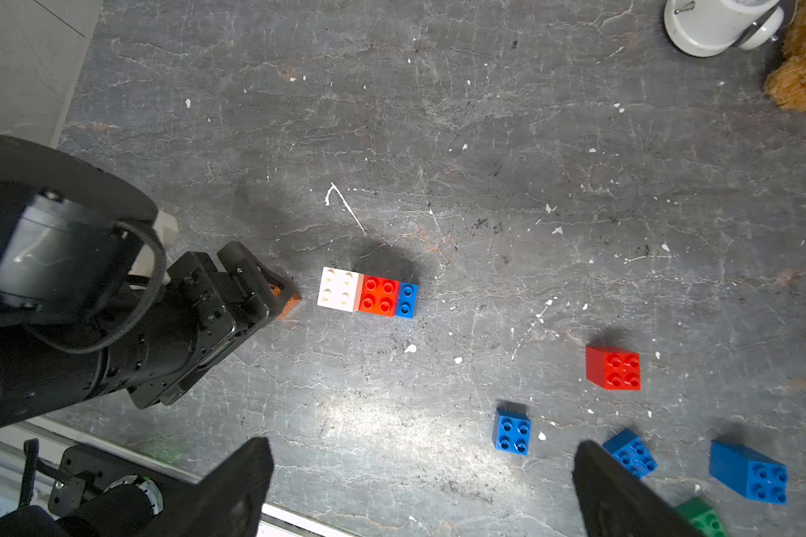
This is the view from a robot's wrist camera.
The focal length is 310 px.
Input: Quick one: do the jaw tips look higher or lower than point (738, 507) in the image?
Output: higher
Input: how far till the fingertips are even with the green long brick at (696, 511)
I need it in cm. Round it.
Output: about 11cm
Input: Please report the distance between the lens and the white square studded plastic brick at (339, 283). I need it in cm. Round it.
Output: about 27cm
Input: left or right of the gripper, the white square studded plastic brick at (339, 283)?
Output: left
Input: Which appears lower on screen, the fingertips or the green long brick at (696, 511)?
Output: the green long brick at (696, 511)
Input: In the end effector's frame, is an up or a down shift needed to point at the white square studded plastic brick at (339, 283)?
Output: down
